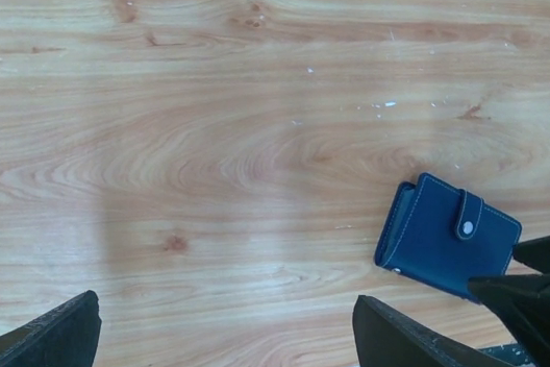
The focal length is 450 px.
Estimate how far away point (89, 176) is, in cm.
30.9
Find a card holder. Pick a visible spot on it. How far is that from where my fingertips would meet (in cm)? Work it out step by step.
Where the fingertips would meet: at (225, 304), depth ~ 14.9 cm
Card holder: at (450, 237), depth ~ 35.5 cm
Ahead = object depth - fingertip depth = 35.5 - 14.9 = 20.6 cm
Right of the fingertips ~ 17.6 cm
Down from the fingertips ~ -2.9 cm
Straight-line distance = sqrt(ahead**2 + right**2 + down**2) = sqrt(20.6**2 + 17.6**2 + (-2.9)**2) = 27.2 cm
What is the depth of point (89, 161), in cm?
30.8
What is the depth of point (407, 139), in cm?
35.6
